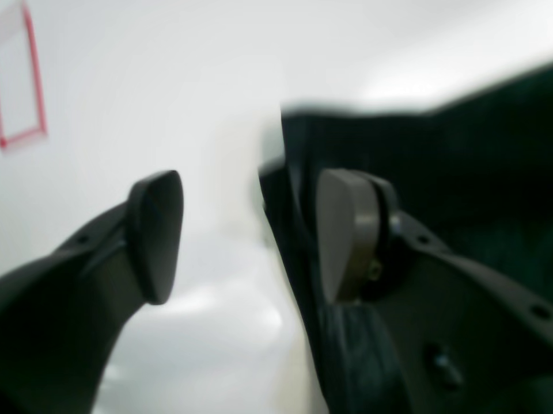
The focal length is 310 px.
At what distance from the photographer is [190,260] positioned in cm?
26.6

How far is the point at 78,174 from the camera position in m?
0.318

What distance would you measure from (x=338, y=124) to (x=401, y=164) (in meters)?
0.047

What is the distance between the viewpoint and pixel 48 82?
0.337 metres

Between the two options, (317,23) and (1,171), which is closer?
(317,23)

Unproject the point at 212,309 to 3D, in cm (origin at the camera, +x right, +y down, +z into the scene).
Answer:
(-5.4, 8.6, 25.8)

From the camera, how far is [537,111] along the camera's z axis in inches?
7.06

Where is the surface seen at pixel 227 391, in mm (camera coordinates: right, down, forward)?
(-41, 153, 255)

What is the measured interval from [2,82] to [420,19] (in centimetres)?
46.9

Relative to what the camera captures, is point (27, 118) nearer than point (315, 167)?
No

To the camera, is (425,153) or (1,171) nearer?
(425,153)

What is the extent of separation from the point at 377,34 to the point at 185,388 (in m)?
0.318

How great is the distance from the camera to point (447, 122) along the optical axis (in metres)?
0.196

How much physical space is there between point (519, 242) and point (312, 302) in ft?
0.420

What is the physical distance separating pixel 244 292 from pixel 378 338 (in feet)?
0.334

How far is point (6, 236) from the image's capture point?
1.193 feet

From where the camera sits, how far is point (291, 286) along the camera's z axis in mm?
232

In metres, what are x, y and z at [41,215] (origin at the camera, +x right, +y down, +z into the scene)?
(-0.268, 0.010, 0.341)

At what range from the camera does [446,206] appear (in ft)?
0.640

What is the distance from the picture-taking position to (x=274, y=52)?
23.8 cm

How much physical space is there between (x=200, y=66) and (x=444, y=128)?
0.192m
